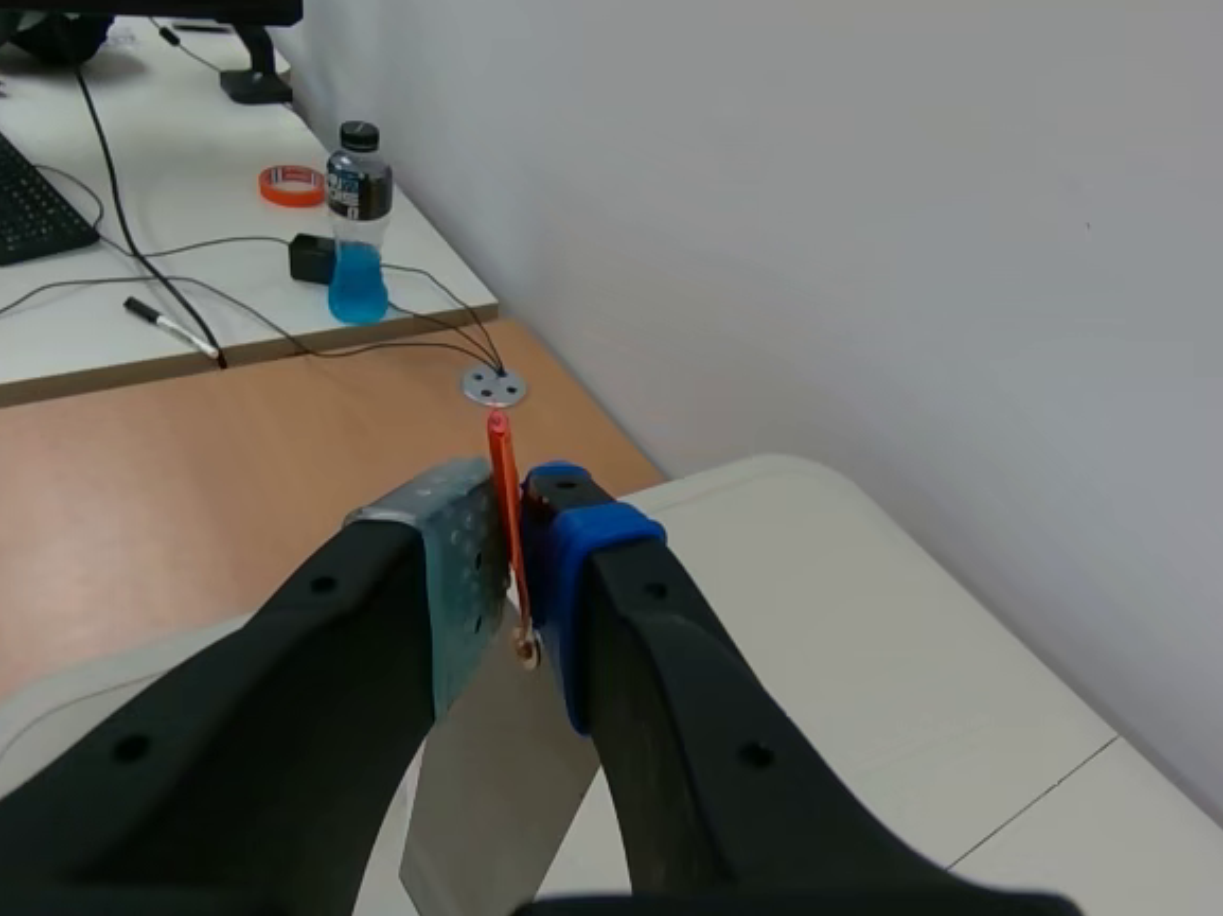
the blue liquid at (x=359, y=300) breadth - 6.0 centimeters.
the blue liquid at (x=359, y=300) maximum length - 9.0 centimeters.
